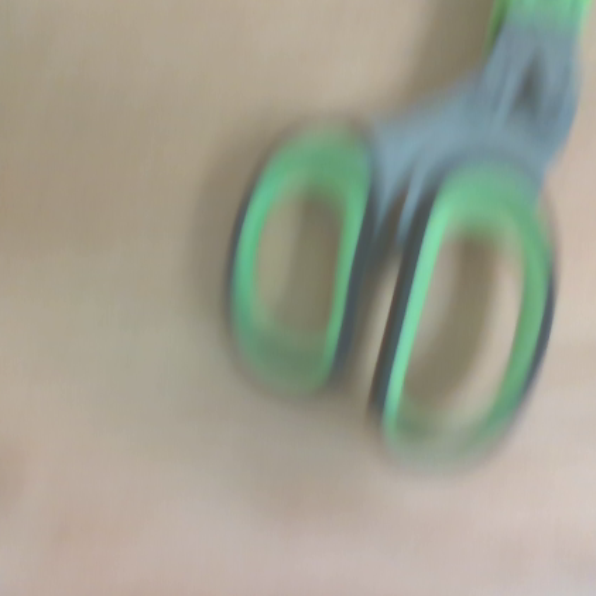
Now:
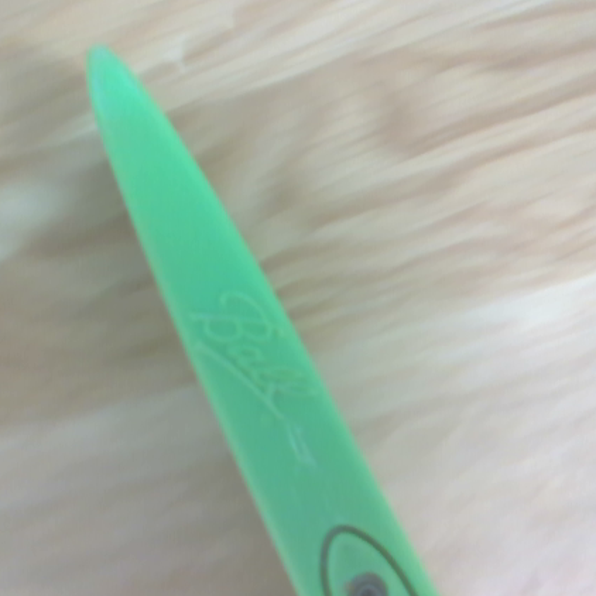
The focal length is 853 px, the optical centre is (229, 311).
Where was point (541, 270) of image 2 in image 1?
out of view
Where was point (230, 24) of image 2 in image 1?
out of view
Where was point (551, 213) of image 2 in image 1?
out of view
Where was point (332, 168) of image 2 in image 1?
out of view
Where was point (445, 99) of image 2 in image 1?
out of view
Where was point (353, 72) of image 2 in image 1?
out of view
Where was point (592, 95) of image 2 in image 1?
out of view
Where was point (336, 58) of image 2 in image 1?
out of view
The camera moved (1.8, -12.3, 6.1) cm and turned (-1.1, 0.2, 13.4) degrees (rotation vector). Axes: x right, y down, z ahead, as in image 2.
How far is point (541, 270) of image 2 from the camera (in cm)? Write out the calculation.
In image 1: out of view, so can't triangulate
Depth by eye ≈ 15.8 cm
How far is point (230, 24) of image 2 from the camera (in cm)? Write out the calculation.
In image 1: out of view, so can't triangulate
Depth by eye ≈ 16.0 cm
